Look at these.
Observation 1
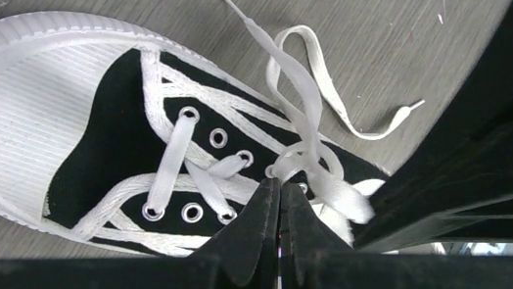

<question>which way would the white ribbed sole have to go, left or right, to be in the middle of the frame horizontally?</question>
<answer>Right</answer>
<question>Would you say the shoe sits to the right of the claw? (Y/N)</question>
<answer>N</answer>
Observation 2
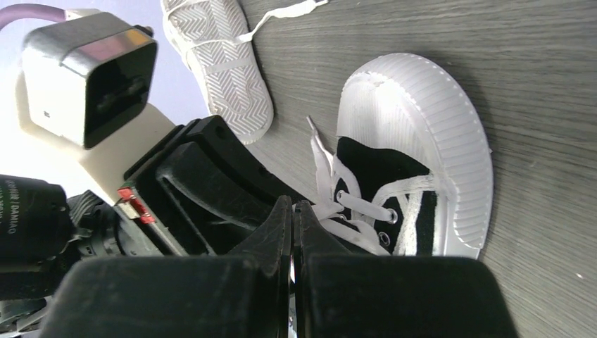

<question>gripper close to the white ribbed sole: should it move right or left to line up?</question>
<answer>Right</answer>
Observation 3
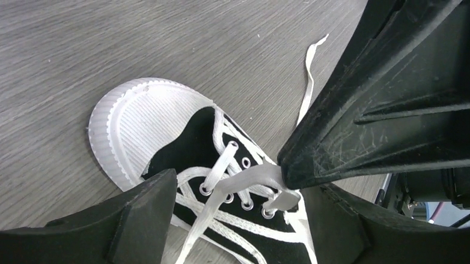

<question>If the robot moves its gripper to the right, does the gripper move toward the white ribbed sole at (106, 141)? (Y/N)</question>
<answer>N</answer>
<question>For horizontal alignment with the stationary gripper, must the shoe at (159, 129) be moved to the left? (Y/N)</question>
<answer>N</answer>
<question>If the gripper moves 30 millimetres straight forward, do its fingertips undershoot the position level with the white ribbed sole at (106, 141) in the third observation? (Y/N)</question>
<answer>N</answer>
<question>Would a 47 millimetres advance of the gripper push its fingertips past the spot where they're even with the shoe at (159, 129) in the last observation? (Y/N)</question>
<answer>Y</answer>
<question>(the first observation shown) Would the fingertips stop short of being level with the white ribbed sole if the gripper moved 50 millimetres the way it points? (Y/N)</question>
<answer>N</answer>
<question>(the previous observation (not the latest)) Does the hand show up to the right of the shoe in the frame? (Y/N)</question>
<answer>N</answer>
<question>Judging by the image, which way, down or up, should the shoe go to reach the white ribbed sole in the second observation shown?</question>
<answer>Up</answer>
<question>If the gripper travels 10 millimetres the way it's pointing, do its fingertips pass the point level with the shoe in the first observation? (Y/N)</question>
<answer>N</answer>
